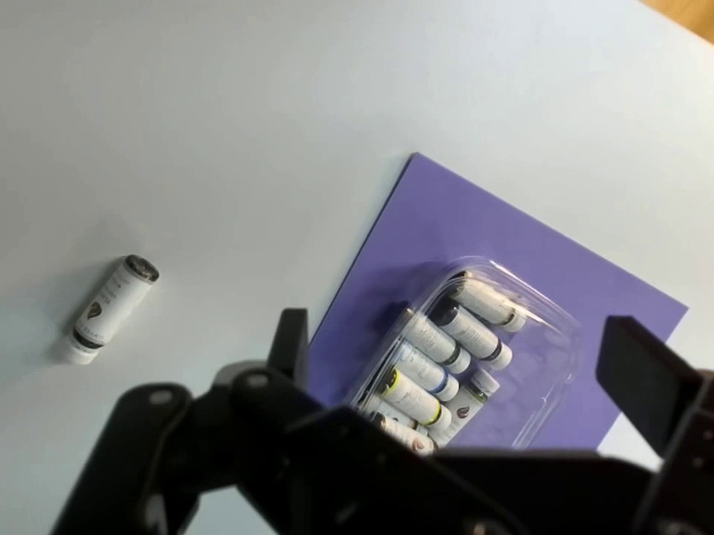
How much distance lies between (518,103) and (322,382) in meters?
0.261

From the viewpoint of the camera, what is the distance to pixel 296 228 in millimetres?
389

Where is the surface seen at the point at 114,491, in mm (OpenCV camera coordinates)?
(-37, 34, 83)

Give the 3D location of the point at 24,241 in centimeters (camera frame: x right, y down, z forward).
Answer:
(-21.0, -1.7, 34.3)

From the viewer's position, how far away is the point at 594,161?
441 mm

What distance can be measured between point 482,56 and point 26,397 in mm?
397

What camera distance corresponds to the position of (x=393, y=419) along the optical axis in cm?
42.4

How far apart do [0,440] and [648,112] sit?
54.5 cm

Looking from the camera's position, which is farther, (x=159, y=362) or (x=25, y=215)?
(x=159, y=362)

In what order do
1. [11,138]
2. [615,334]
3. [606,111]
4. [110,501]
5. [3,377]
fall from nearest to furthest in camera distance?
[110,501] < [615,334] < [11,138] < [3,377] < [606,111]

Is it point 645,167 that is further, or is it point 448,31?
point 645,167

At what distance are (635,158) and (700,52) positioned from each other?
0.308 ft

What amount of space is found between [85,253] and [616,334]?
32.3 cm

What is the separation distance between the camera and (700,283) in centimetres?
51.7

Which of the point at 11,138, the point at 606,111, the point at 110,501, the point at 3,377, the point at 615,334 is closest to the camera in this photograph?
the point at 110,501

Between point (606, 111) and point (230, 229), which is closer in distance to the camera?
point (230, 229)

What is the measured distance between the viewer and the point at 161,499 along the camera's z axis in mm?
86

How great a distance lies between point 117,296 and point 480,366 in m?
0.289

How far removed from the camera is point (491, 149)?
41.2cm

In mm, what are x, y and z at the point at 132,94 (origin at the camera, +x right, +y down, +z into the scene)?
(-137, -106, 334)

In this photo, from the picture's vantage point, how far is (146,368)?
392mm

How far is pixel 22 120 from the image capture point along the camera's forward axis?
0.323 m

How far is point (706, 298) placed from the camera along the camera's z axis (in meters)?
0.525
